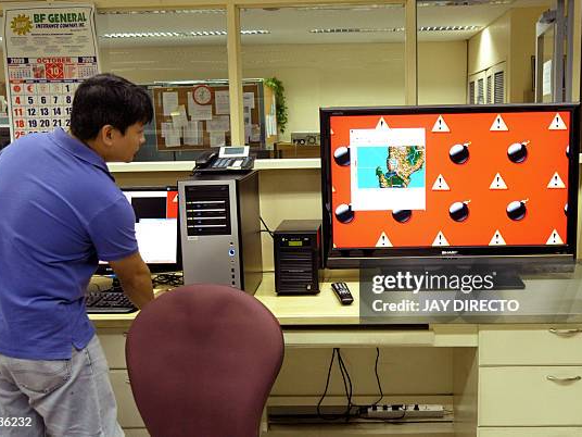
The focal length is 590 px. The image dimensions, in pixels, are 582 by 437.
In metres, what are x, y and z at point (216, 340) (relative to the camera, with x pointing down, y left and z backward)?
(0.26, 0.16, -1.26)

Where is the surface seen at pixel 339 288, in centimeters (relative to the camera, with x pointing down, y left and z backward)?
(22, -15, -181)

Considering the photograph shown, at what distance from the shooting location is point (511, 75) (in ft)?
20.9

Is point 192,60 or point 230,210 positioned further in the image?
point 192,60

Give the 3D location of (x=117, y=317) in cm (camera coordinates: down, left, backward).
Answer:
(28, 49, -165)

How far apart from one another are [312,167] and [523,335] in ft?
2.88

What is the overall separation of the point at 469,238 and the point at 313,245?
511 millimetres

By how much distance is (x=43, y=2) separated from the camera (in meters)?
2.49

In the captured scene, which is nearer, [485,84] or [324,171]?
[324,171]

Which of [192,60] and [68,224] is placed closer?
[68,224]

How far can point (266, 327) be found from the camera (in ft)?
4.04

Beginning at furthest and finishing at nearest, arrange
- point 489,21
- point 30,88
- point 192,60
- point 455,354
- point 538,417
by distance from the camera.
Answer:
point 192,60, point 489,21, point 30,88, point 455,354, point 538,417

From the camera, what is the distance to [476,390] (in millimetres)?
1649

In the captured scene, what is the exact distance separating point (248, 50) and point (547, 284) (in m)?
7.55

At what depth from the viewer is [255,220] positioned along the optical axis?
194cm

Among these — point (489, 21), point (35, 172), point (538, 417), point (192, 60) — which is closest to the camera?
point (35, 172)

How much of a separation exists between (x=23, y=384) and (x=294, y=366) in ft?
3.79

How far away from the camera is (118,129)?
1322 millimetres

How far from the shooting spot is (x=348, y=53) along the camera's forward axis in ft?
29.7

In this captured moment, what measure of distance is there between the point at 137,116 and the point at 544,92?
8.82ft

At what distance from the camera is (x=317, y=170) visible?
2.07 meters

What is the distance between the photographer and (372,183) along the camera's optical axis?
73.7 inches

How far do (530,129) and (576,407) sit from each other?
2.69 feet
